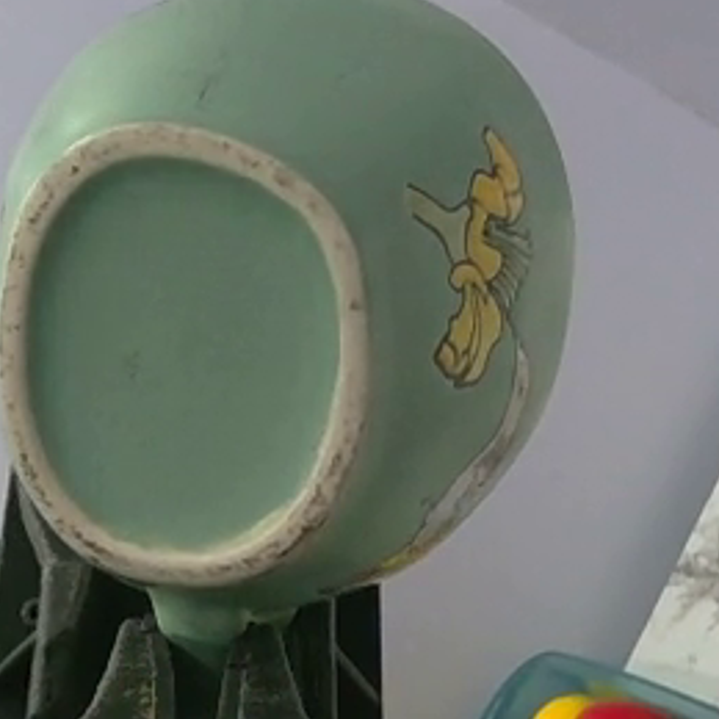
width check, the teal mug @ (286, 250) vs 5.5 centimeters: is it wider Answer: Yes
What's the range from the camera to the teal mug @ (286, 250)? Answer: 10.9 centimeters
